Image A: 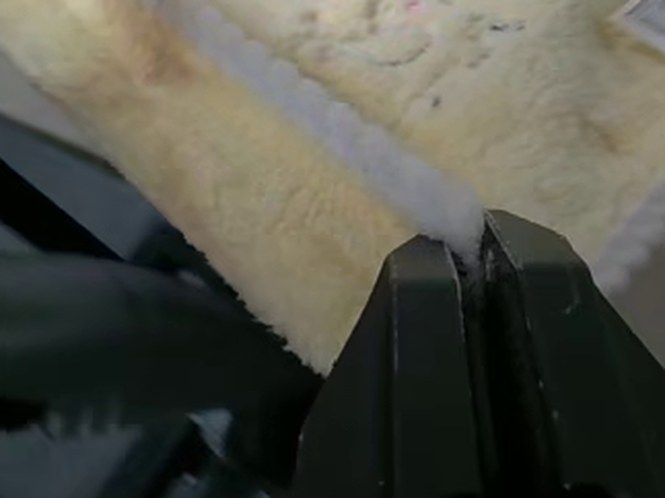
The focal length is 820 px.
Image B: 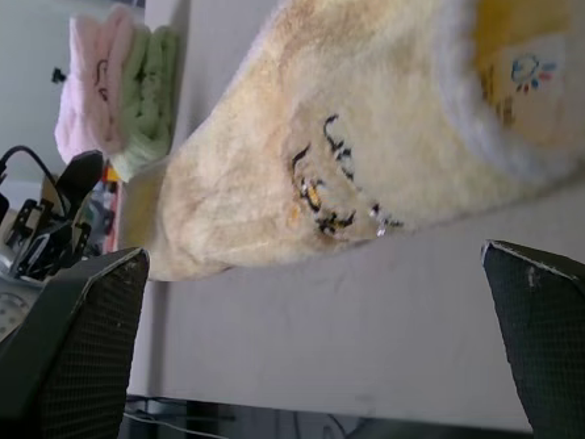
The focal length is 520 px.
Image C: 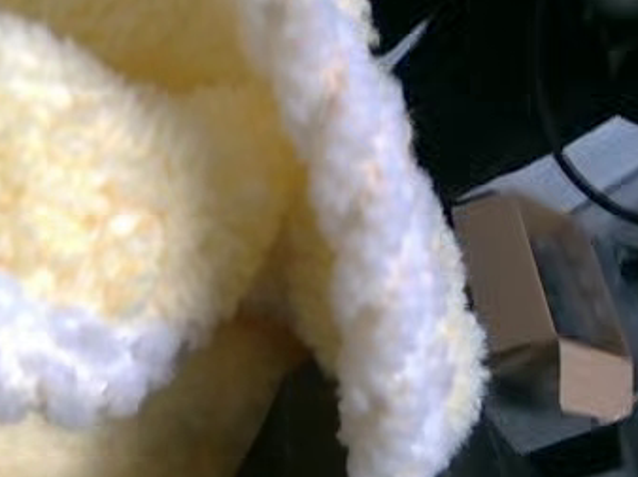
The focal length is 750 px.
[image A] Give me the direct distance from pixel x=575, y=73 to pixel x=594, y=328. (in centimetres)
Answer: 8.0
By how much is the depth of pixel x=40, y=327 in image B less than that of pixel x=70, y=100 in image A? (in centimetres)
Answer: 10.8
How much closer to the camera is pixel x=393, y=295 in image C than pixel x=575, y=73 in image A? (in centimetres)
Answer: 7.4
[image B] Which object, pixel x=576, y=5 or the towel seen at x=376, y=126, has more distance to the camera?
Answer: towel seen at x=376, y=126
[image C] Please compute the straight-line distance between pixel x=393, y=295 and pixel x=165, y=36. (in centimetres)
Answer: 3.3
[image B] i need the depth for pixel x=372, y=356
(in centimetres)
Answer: 17.8
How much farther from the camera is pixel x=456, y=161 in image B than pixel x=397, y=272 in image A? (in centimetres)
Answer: 3.2
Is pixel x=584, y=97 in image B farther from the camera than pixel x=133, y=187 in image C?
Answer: yes
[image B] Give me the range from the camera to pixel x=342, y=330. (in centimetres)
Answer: 19.7
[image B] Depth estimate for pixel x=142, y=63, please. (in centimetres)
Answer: 52.8
